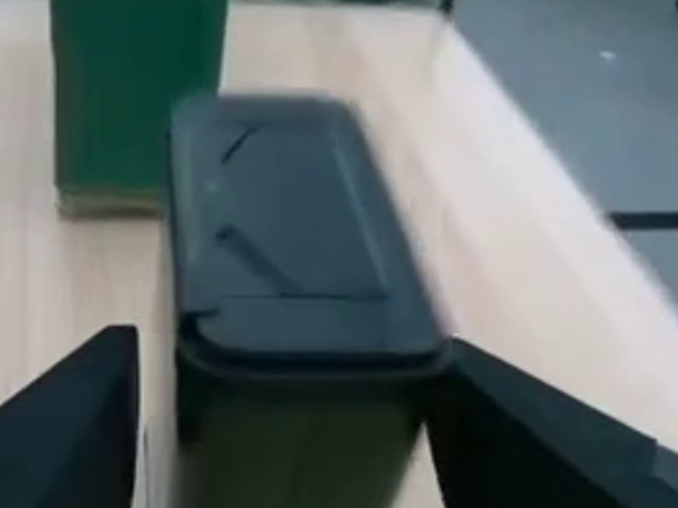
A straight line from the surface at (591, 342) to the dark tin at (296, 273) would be 14.7 cm long.
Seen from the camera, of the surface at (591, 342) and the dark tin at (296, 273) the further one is the surface at (591, 342).
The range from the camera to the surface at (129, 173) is 21.2 cm.
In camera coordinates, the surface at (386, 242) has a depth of 10.6 cm.
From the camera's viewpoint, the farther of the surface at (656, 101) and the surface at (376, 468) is the surface at (656, 101).
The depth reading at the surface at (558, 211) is 27.0 cm.
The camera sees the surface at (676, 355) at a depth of 22.8 cm.
